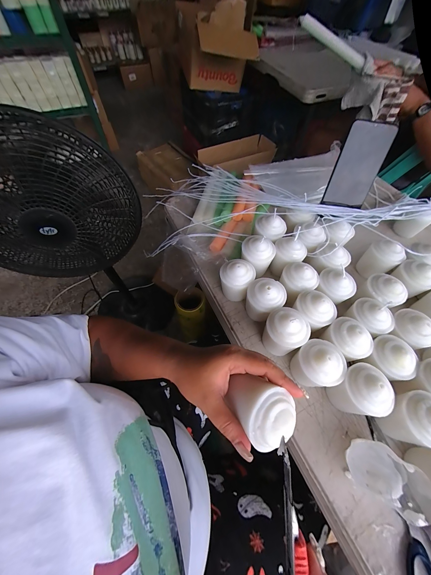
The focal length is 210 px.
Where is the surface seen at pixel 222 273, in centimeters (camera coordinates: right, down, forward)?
(1.1, -2.3, 34.5)

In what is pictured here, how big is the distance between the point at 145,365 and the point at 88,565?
0.499 ft

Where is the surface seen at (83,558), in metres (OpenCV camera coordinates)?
(-0.088, 0.180, 0.141)

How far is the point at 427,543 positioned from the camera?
23.1 cm

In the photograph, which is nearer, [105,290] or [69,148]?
[69,148]

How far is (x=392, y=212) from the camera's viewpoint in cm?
38.0

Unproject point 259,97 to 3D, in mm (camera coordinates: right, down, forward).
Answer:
(256, -1104, 1238)

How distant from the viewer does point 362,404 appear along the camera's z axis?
24.5cm

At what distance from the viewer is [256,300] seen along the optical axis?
1.027 feet

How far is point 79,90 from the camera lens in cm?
129.1

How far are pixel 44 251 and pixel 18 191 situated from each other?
16.7 centimetres

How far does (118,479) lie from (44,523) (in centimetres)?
4.7

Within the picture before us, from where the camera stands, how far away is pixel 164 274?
0.51m

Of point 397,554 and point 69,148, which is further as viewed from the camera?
point 69,148

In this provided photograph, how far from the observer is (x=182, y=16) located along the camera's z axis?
3.901 feet

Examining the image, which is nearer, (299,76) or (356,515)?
(356,515)

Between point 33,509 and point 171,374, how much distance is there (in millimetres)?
130

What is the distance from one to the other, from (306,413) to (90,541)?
0.847 feet

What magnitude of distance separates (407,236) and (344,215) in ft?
0.70

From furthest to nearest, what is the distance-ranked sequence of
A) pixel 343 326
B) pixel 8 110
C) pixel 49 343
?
pixel 8 110 → pixel 343 326 → pixel 49 343

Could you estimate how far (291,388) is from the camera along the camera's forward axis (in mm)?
207

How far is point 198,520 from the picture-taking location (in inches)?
10.84

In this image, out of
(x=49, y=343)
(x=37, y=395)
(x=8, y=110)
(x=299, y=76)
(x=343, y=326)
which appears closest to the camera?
(x=37, y=395)
